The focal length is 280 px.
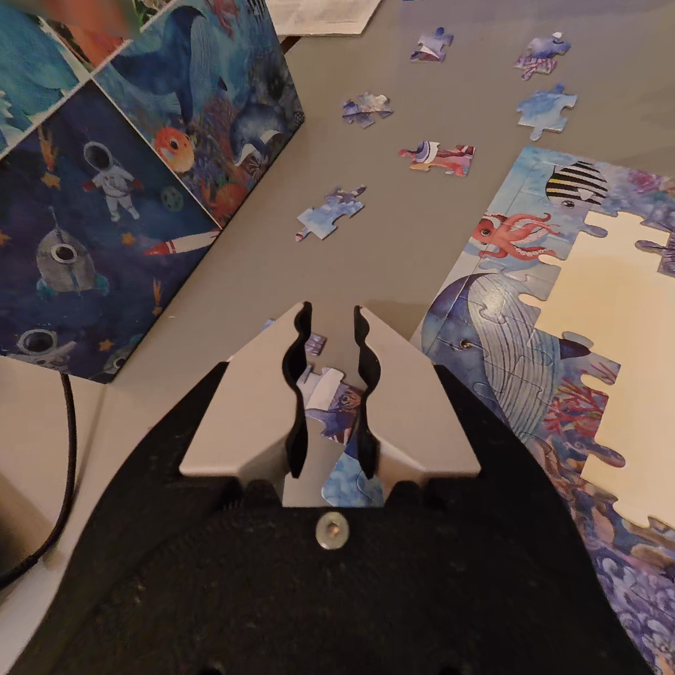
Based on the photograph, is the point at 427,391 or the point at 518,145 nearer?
the point at 427,391

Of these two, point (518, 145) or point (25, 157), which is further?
point (518, 145)

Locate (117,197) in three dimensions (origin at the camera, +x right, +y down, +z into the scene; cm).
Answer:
(-13.8, -8.8, 17.7)

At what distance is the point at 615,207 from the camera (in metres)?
0.196

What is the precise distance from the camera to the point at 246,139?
239 millimetres

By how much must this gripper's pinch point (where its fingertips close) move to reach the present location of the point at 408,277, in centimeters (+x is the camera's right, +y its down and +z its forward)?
(5.1, -2.8, 5.0)

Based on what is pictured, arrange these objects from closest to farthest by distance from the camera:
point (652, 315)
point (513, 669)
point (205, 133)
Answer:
1. point (513, 669)
2. point (652, 315)
3. point (205, 133)

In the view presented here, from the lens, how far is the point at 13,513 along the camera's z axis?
0.182m

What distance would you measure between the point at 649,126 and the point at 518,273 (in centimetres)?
17.1

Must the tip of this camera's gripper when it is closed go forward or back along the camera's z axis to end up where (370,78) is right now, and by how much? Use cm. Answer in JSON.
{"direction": "forward", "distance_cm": 14.3}

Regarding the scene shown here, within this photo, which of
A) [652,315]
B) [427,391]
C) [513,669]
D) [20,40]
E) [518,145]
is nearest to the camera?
[513,669]

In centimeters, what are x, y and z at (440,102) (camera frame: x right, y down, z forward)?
(9.7, -22.0, 26.5)

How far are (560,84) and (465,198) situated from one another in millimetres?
153

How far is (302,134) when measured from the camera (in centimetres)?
27.9

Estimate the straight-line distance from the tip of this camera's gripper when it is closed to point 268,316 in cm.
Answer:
7.6

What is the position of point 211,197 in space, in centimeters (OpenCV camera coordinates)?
(-10.2, -11.3, 22.9)

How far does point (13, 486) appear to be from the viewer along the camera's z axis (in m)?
0.189

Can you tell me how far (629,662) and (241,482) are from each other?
6.8 cm

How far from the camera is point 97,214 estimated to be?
171 mm

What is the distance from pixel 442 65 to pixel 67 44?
1.009 feet

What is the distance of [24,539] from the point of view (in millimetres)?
175

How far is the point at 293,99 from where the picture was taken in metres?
0.266

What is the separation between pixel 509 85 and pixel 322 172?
0.190 metres

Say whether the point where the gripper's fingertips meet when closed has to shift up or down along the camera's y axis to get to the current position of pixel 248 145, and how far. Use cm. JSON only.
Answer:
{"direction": "up", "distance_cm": 14.9}

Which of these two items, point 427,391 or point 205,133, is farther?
point 205,133

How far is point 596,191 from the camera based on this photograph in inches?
8.02

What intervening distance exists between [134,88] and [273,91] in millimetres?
121
